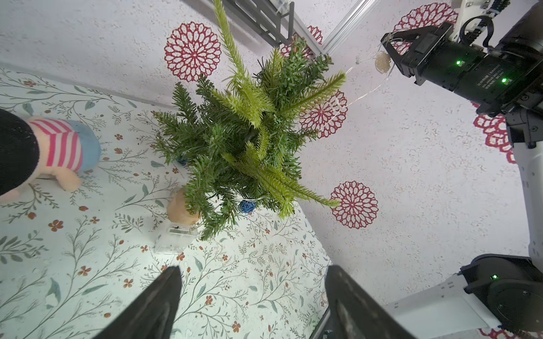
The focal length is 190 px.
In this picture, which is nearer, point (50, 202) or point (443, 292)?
point (50, 202)

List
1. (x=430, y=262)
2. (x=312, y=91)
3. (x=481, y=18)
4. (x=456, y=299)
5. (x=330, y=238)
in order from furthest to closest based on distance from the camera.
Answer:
(x=330, y=238) > (x=430, y=262) > (x=456, y=299) > (x=481, y=18) > (x=312, y=91)

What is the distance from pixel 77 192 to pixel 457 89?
25.57 inches

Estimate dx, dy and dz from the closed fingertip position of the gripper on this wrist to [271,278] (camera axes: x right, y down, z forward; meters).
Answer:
(0.034, 0.213, 0.386)

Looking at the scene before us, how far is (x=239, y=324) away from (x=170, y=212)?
252mm

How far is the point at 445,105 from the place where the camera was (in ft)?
1.88

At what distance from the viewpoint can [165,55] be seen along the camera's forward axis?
0.53 meters

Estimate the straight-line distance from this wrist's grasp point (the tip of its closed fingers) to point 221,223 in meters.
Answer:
0.18

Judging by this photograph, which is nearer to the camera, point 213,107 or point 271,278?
point 213,107

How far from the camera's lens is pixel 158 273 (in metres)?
0.34

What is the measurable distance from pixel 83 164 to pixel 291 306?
20.69 inches

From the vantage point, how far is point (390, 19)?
64.8cm

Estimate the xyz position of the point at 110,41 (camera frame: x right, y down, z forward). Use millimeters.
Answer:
(-347, -281, 447)

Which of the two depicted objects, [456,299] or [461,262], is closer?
[456,299]

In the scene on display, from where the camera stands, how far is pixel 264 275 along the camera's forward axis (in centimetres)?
47.2

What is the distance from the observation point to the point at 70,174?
1.016ft

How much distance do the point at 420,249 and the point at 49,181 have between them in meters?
0.96

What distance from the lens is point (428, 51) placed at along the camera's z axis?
302mm

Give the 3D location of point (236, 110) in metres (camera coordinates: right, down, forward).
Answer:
(-0.019, -0.046, 0.161)

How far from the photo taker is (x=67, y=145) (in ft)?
0.98

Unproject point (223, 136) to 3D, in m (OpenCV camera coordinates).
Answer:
(-0.044, -0.037, 0.237)

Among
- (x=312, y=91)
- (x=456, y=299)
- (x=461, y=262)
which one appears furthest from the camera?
(x=461, y=262)

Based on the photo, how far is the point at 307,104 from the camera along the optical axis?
22.6 centimetres

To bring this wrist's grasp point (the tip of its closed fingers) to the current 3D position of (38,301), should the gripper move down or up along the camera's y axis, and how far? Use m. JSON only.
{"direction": "down", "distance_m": 0.109}

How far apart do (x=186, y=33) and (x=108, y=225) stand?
473mm

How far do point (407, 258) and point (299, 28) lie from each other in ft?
2.67

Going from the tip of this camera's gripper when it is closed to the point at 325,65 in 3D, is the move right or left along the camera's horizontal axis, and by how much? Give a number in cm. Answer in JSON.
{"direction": "right", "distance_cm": 6.7}
